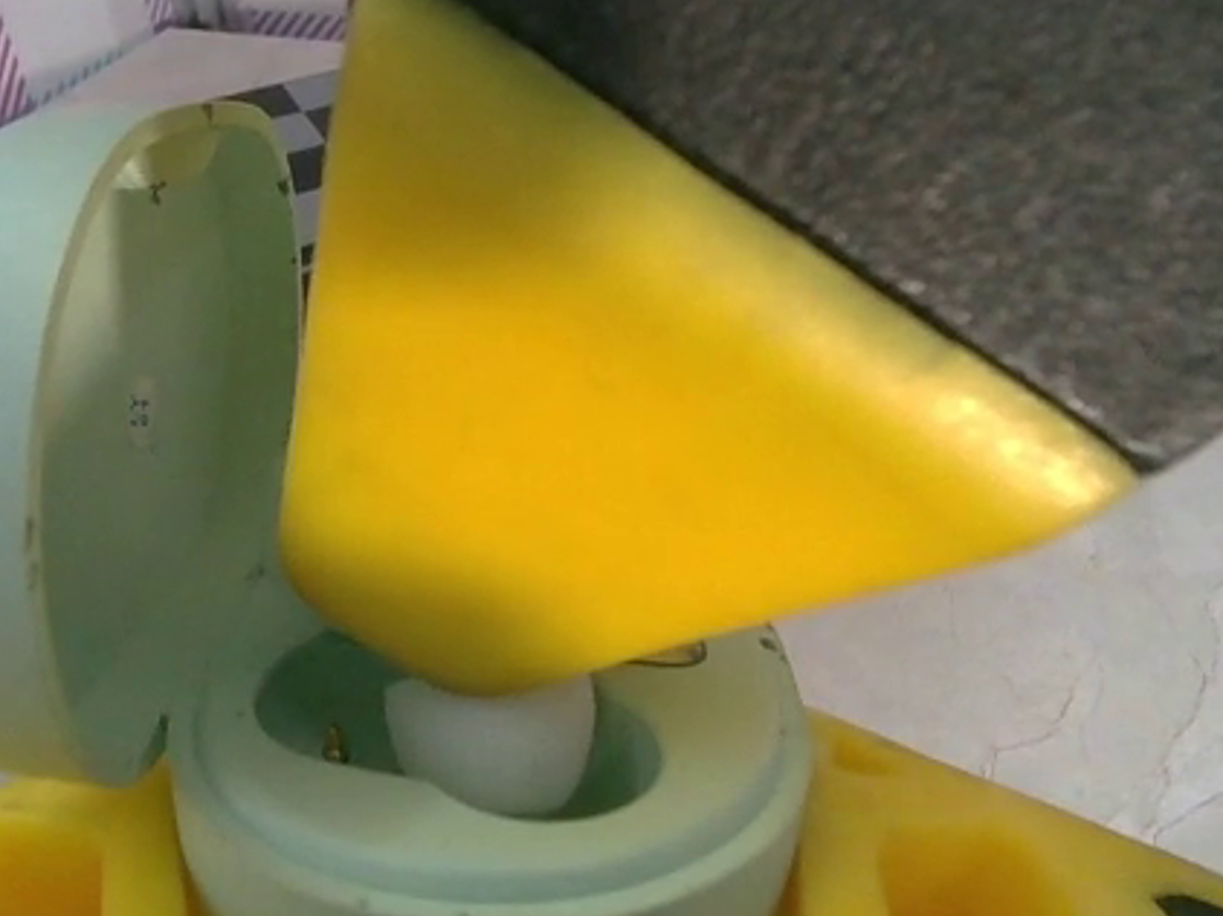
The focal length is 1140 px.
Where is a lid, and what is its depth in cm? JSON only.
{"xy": [82, 413], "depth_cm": 7.0}
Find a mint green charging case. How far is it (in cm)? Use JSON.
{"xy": [94, 615], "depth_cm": 7.0}
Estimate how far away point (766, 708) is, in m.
0.067
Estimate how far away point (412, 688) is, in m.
0.067
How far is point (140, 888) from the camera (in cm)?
6.1
